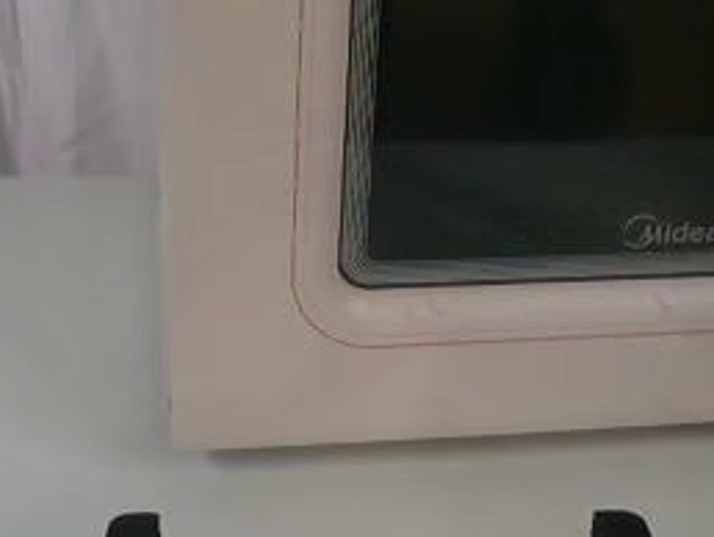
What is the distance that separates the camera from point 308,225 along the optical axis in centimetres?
34.2

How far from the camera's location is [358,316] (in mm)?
361

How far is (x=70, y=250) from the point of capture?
0.548 m

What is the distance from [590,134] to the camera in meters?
0.352

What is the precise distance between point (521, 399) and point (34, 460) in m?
0.176

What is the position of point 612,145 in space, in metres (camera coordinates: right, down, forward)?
(0.083, -0.040, 0.356)

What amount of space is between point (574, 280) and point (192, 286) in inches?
5.11

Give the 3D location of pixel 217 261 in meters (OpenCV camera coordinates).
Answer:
(-0.043, -0.002, 0.340)

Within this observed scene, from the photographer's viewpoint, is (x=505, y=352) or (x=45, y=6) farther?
(x=45, y=6)

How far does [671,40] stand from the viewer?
34.2 centimetres

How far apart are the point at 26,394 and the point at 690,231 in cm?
26.0

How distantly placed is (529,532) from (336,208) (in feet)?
0.418

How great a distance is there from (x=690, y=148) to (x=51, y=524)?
24.7 cm

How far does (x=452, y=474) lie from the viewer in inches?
15.72

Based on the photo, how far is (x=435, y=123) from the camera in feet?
1.112

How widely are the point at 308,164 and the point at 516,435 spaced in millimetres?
147

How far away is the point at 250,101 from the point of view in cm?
31.6

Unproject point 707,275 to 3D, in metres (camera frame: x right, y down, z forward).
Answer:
(0.121, 0.002, 0.387)

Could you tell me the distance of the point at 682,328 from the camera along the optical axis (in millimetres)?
386
